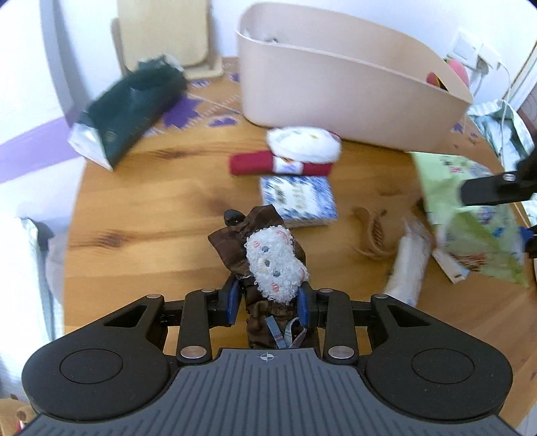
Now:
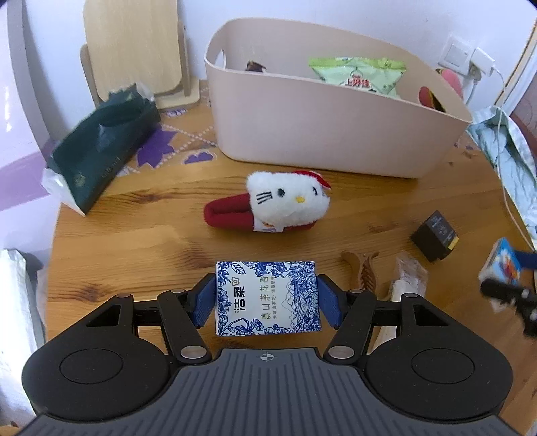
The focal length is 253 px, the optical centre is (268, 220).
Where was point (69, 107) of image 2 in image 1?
[93, 78]
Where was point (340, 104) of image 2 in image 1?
[354, 76]
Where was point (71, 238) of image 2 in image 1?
[96, 190]
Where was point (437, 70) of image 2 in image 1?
[445, 60]
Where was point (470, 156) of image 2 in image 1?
[474, 142]
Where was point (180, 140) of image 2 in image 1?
[205, 107]
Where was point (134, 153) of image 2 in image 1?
[160, 117]
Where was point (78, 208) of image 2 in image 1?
[106, 162]
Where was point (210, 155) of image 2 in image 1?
[234, 121]
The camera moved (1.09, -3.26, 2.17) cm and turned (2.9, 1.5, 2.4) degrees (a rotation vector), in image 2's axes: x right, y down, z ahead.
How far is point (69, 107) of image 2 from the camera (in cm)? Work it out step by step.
Same point in image 1: (93, 78)
Lens distortion: too large to triangulate
Depth ≈ 31.0 cm
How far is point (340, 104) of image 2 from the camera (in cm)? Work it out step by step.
Same point in image 1: (354, 76)
Lens distortion: too large to triangulate
Depth ≈ 18.5 cm
